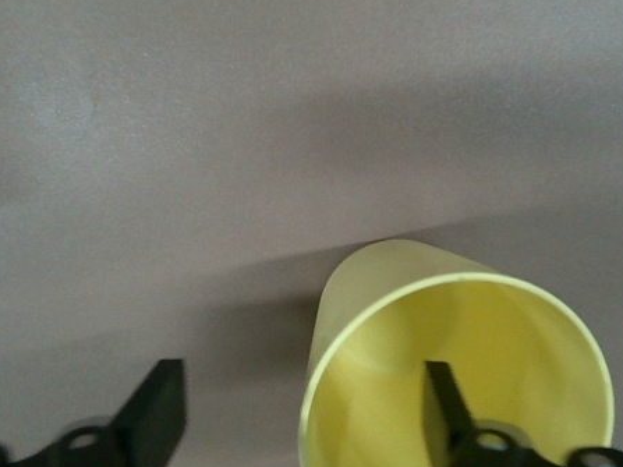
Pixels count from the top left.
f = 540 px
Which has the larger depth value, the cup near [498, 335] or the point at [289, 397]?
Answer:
the point at [289, 397]
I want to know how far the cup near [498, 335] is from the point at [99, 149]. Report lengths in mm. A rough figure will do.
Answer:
about 152 mm
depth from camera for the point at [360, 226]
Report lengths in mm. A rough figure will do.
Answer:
about 200 mm
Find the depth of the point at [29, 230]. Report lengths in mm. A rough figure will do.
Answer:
about 196 mm
